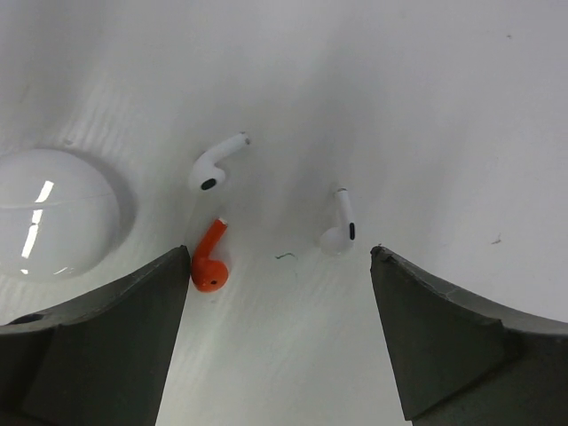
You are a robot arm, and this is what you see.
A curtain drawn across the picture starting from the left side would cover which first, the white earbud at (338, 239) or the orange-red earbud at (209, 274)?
the orange-red earbud
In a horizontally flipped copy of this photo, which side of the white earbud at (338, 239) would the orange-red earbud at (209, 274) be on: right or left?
right
